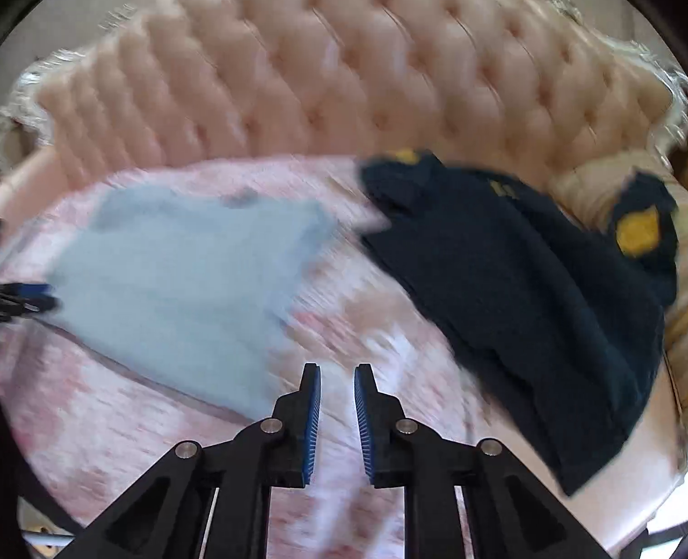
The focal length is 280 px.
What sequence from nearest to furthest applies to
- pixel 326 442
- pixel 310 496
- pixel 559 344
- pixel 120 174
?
pixel 310 496
pixel 326 442
pixel 559 344
pixel 120 174

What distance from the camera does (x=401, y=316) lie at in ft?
0.734

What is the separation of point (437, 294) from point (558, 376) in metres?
0.132

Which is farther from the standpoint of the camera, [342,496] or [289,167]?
[289,167]

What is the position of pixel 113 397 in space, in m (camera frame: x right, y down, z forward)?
(-0.177, 0.087, 0.146)

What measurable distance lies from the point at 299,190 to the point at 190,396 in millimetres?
304

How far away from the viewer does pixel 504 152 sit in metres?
0.520

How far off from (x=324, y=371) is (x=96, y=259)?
0.956 feet

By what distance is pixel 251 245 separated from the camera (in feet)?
0.802

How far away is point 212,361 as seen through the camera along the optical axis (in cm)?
16.5

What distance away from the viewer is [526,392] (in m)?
0.169

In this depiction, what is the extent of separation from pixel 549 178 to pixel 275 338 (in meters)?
0.715

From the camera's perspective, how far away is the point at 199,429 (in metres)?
0.143

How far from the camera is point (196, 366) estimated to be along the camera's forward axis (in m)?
0.162

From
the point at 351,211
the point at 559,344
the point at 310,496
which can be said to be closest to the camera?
the point at 310,496

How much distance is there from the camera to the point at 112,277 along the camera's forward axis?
21.2 centimetres

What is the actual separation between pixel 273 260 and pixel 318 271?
4.4 cm

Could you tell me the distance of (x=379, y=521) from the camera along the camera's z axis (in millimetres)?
113

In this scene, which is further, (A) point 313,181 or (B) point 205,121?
(B) point 205,121

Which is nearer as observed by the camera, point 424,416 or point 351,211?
point 424,416

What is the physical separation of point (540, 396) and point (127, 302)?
34.9 centimetres

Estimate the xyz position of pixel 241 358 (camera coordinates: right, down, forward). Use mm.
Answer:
(-65, 50, 166)

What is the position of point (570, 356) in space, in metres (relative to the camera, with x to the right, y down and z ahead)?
(0.183, 0.058, 0.164)
